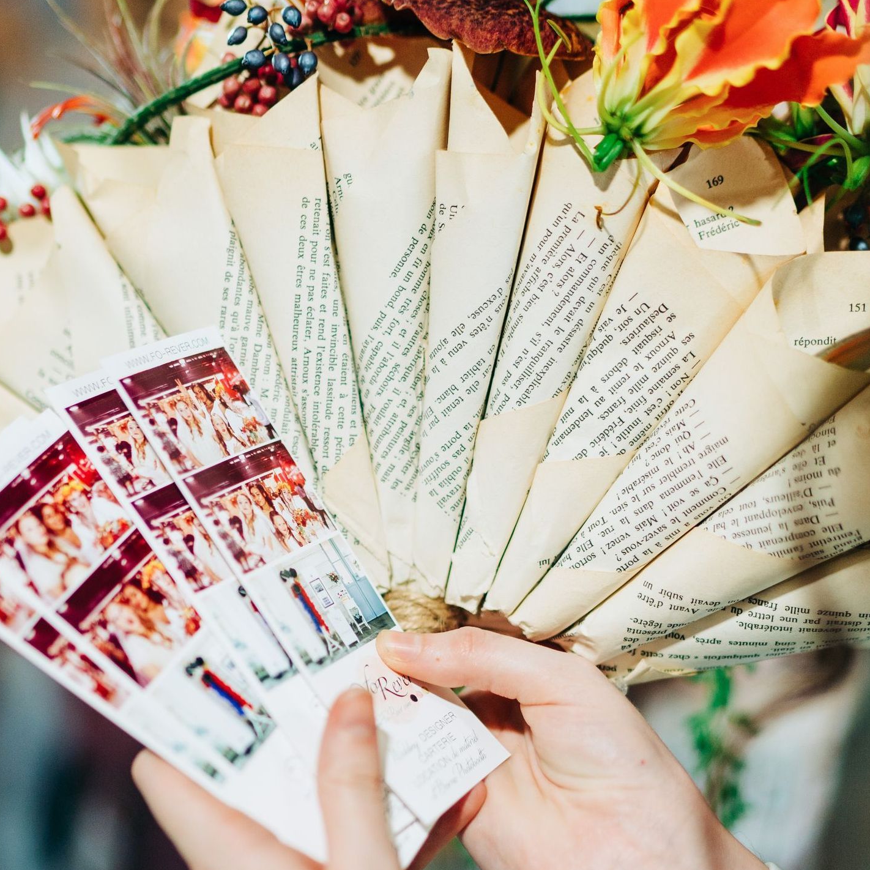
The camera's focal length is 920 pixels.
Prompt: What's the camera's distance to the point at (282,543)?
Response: approximately 293 millimeters

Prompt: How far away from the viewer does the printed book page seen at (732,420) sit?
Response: approximately 275 millimeters

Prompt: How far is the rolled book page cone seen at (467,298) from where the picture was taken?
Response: approximately 292 millimeters

